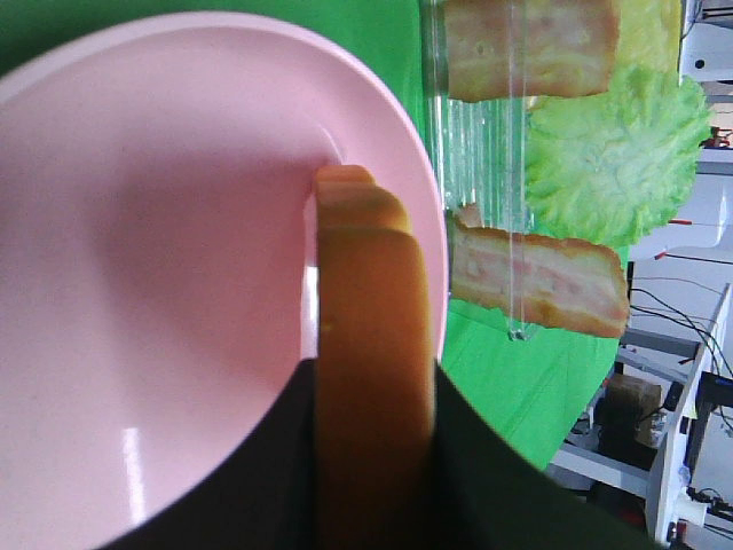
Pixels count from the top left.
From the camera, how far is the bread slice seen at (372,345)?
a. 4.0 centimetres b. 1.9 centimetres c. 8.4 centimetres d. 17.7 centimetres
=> c.
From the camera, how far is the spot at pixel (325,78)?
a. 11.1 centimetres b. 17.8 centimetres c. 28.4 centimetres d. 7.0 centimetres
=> b.
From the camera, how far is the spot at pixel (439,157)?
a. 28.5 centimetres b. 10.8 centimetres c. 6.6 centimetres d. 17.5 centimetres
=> a.
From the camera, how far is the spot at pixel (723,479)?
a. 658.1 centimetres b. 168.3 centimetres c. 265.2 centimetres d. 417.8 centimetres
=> c.
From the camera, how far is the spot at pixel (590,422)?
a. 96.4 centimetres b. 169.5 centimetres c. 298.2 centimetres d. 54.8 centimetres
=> c.
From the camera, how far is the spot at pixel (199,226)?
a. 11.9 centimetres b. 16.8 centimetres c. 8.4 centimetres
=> b.
